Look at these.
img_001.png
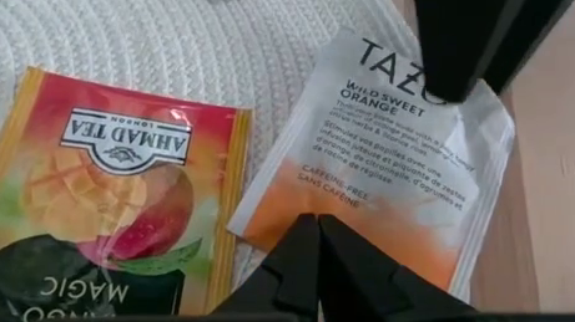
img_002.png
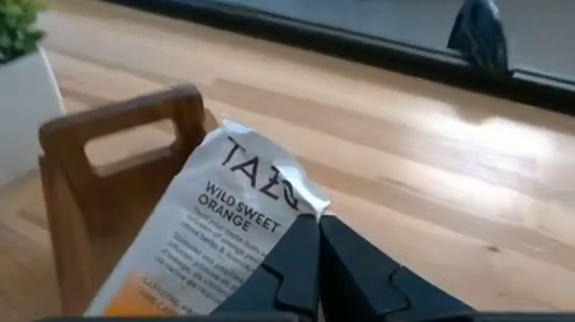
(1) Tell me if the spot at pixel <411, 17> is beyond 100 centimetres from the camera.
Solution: yes
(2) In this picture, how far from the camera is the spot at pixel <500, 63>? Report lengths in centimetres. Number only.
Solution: 28.5
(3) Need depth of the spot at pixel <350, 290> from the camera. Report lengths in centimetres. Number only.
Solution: 7.1
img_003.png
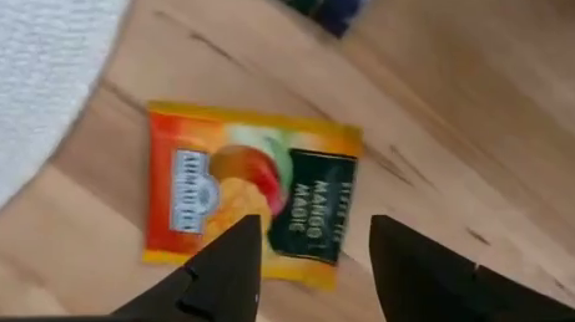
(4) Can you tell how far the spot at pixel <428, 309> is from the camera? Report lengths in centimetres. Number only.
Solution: 7.3
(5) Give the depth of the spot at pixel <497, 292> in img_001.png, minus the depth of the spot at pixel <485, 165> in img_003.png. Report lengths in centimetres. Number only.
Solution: -5.1
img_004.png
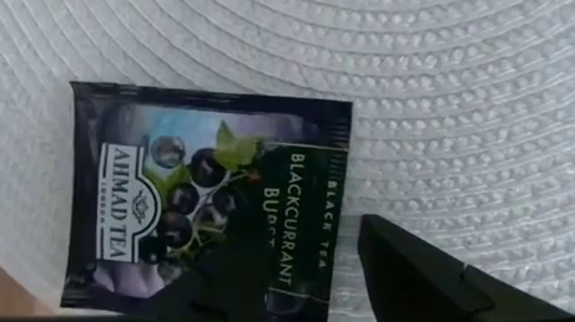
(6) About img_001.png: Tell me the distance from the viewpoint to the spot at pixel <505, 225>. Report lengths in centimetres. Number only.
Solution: 10.0
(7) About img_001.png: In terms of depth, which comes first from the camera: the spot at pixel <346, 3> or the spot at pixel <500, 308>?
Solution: spot at pixel <500, 308>
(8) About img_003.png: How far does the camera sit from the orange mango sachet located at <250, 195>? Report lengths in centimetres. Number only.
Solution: 15.0
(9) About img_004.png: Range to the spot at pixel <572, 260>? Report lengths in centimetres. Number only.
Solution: 8.5
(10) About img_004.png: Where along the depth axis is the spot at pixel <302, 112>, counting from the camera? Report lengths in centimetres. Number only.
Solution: 9.0
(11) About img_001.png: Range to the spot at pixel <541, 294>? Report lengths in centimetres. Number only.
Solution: 9.5
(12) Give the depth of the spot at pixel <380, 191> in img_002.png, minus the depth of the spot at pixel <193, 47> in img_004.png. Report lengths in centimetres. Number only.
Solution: 13.7
